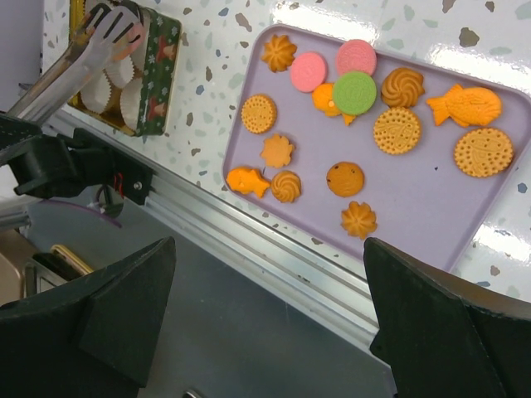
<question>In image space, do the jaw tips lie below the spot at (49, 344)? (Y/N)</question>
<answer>N</answer>
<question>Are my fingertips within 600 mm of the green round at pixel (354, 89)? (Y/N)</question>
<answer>Y</answer>
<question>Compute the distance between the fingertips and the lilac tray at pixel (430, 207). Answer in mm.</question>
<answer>259</answer>
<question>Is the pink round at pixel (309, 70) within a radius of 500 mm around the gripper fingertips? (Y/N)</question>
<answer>Y</answer>
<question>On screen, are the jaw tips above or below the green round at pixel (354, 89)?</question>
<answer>below</answer>
